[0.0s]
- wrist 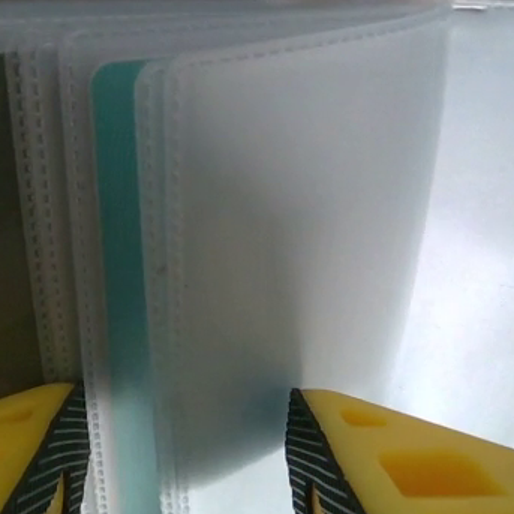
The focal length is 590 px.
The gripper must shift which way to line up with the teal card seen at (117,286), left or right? Left
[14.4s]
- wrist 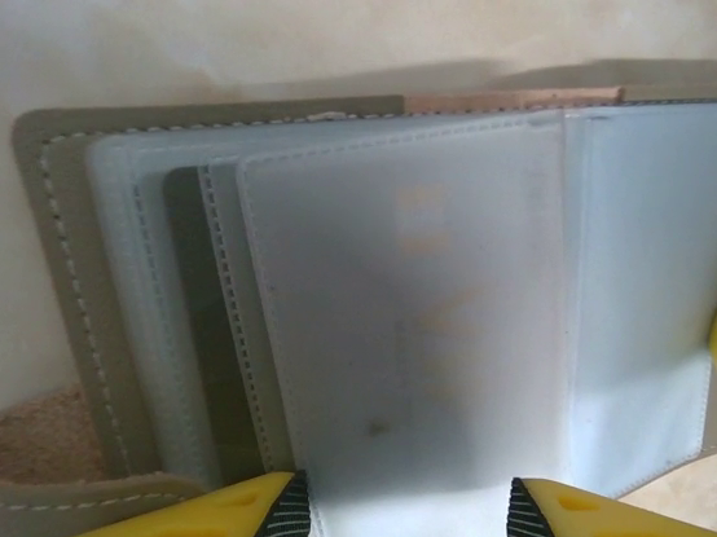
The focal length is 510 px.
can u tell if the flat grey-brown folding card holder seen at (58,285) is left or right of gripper Left
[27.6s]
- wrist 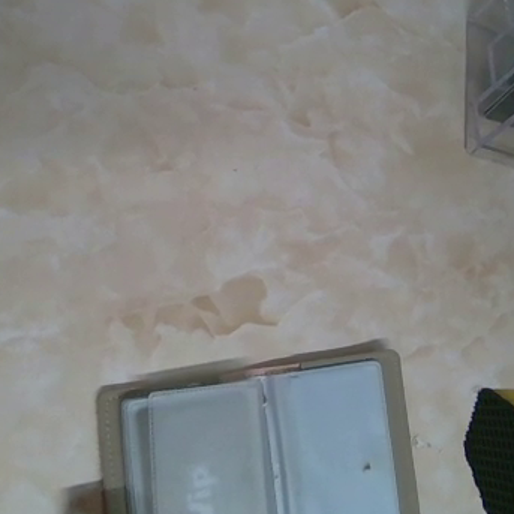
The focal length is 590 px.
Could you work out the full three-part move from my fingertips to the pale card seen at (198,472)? Right 0.4 centimetres, down 15.2 centimetres, forward 11.3 centimetres
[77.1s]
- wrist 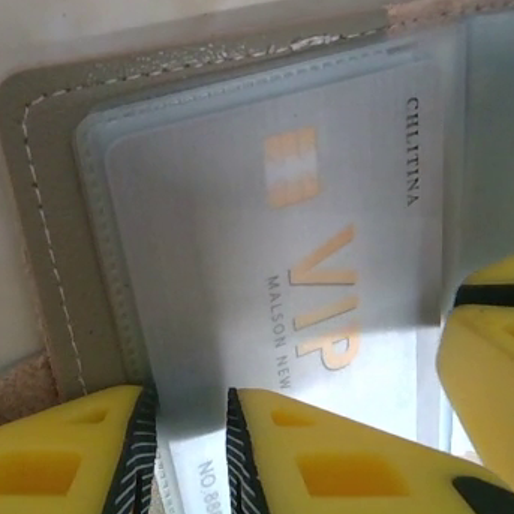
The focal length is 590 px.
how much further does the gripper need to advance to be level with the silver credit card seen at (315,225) 1.3 centimetres
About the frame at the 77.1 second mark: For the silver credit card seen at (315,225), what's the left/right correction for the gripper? Right 2.0 centimetres
